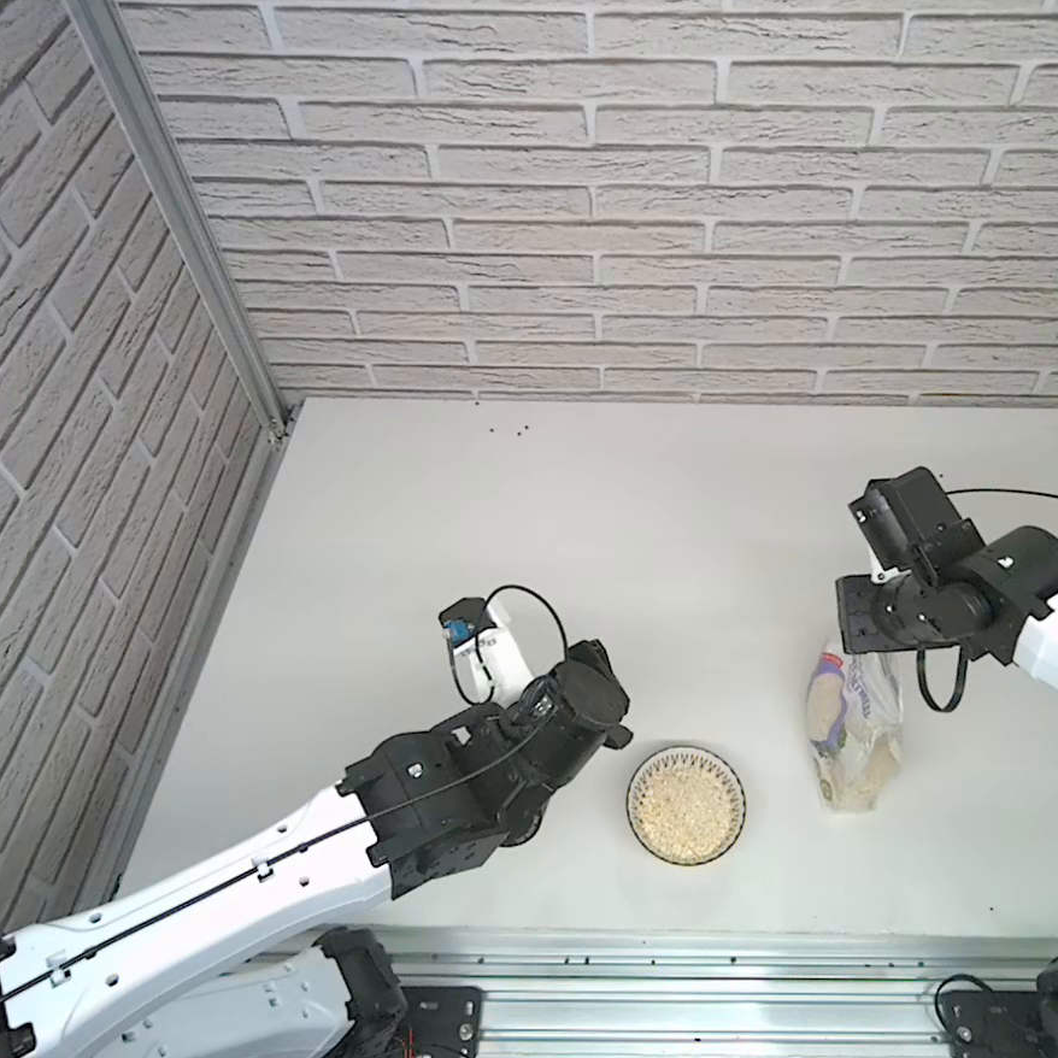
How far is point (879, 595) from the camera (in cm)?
71.8
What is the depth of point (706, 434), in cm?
122.8
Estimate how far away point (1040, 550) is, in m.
0.566
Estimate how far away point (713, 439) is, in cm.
122.4
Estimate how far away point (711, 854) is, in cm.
80.9
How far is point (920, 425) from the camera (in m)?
1.239
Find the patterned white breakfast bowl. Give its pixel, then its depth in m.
(686, 804), 0.827 m
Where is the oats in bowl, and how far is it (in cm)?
(686, 807), 82.7 cm
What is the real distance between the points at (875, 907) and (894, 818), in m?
0.087
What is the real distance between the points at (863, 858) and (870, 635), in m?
0.262
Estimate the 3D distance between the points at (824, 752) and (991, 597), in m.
0.373
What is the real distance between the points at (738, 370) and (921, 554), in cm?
63.9
